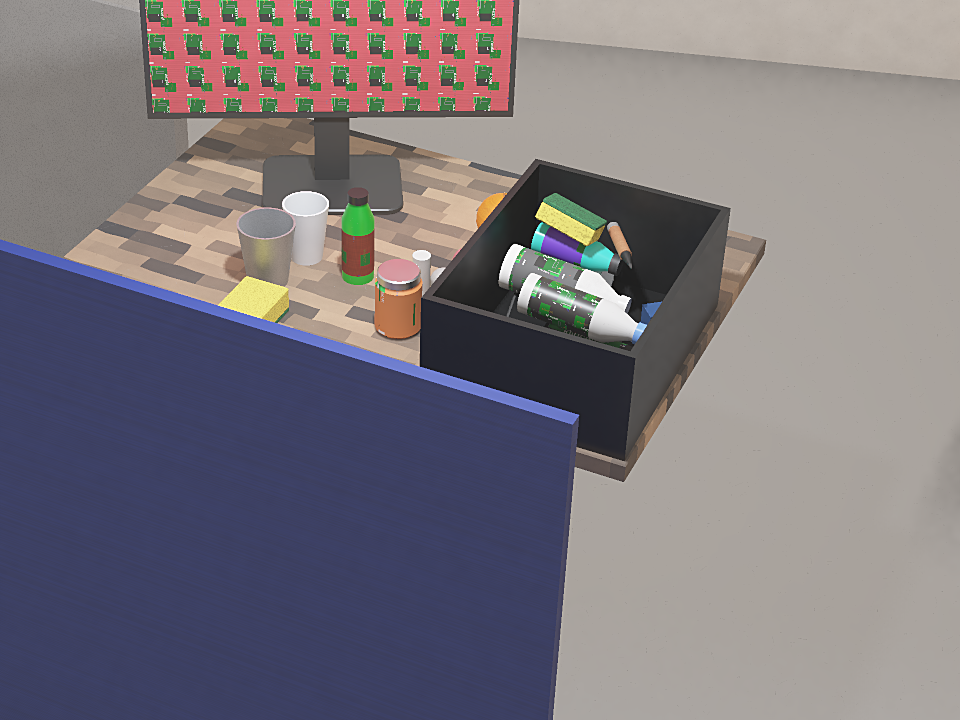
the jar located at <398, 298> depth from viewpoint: 2.73 m.
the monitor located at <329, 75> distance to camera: 2.98 m.
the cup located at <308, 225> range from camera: 2.87 m.
